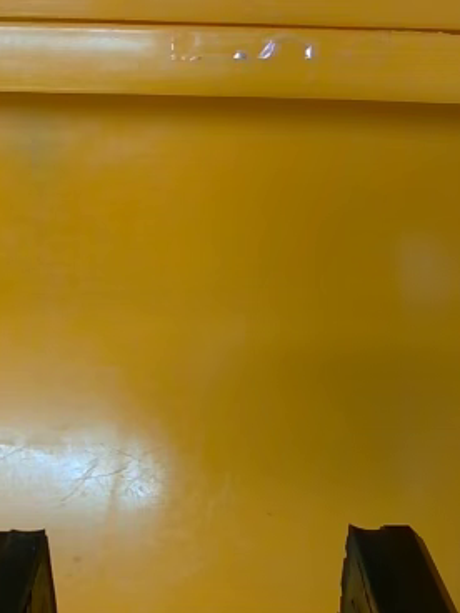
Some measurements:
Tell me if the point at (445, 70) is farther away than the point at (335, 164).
Nope.
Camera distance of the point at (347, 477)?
It's 26.4 centimetres away.
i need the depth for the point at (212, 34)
About 13.7 centimetres.
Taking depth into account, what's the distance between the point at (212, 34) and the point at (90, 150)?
8.3 centimetres or so.
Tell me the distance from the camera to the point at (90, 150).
Depth: 20.8 centimetres.
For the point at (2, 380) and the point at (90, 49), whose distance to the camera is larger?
the point at (2, 380)
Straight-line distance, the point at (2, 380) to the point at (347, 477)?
About 13.7 centimetres.
